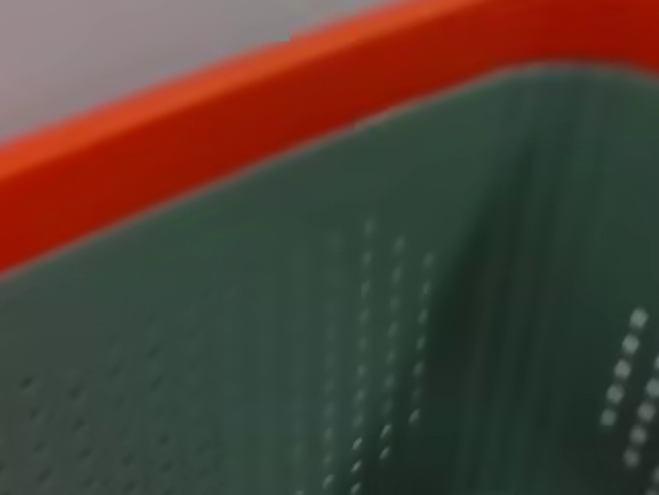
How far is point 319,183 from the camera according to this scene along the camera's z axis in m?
0.281

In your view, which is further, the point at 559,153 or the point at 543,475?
the point at 543,475

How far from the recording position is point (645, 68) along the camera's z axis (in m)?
0.300

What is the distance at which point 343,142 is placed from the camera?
0.279m

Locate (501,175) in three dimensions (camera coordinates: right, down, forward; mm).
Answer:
(44, -18, 318)

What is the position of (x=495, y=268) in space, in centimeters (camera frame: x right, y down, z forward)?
(4.5, 0.6, 33.9)

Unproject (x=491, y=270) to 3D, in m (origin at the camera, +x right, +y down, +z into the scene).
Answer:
(0.044, 0.006, 0.340)

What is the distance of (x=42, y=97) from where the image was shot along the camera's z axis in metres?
0.267

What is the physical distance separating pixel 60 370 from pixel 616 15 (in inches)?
5.96

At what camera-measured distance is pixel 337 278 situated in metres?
0.305

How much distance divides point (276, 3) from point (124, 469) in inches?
4.56

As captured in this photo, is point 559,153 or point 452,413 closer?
point 559,153

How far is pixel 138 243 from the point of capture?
25.6cm

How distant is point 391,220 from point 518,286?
57mm

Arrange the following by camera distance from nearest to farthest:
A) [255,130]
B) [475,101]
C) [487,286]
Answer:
[255,130]
[475,101]
[487,286]

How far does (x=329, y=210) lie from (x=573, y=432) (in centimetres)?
12.9

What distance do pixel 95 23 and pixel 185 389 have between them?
0.280 ft

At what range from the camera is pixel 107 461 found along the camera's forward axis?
28.7 centimetres

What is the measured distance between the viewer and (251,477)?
1.078 ft

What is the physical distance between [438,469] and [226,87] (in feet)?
0.577

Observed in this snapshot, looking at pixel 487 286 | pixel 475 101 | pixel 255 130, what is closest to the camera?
pixel 255 130

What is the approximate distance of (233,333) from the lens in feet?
0.952

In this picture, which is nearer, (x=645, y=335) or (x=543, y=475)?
(x=645, y=335)
